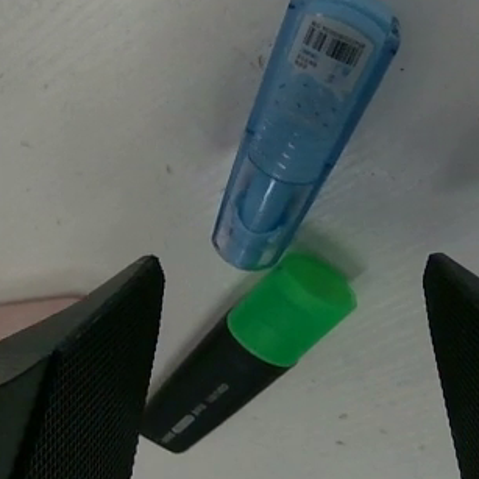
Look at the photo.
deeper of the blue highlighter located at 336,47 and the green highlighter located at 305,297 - The green highlighter.
